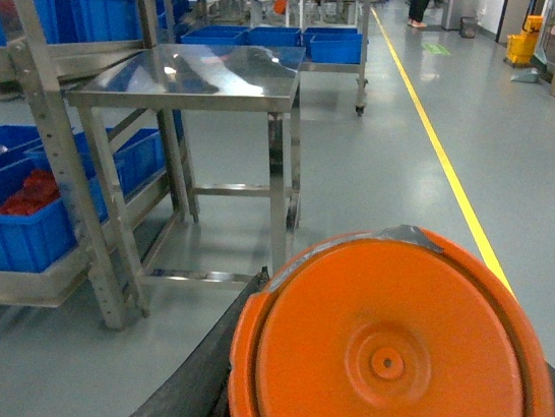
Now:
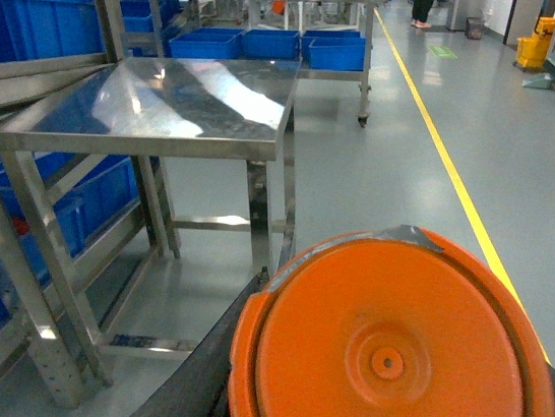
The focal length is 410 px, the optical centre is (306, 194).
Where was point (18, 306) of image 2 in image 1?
[85, 235]
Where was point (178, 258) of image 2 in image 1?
[197, 222]
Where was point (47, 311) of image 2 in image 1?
[104, 244]
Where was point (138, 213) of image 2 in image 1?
[164, 180]
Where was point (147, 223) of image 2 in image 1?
[171, 190]
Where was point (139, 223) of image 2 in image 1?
[165, 189]
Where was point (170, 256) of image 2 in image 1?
[190, 220]
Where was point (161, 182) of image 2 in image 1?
[185, 152]
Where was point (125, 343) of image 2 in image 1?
[162, 274]
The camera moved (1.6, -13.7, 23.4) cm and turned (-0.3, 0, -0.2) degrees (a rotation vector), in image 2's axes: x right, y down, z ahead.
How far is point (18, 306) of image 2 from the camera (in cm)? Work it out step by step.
In image 1: (85, 235)
Lens distortion: small
Without the rotation = (85, 235) rotated by (0.3, 0, 0.2) degrees = (85, 232)
Shift in y = 232 - 306 = -74 px
Pixels from centre = 232 - 194 = 38 px
Depth = (focal length · move down - pixels from centre · move ahead) / shift = (410 · (-13.7) - 38 · 23.4) / (-74) = (-5617 - 889.2) / (-74) = -6506.2 / (-74) = 87.9 cm
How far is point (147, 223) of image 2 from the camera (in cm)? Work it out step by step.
In image 1: (171, 190)
Lens distortion: small
Without the rotation = (171, 190) rotated by (0.3, 0, 0.2) degrees = (171, 187)
Shift in y = 187 - 223 = -36 px
Pixels from centre = 187 - 194 = -7 px
Depth = (focal length · move down - pixels from centre · move ahead) / shift = (410 · (-13.7) - (-7) · 23.4) / (-36) = (-5617 - (-163.8)) / (-36) = -5453.2 / (-36) = 151.5 cm
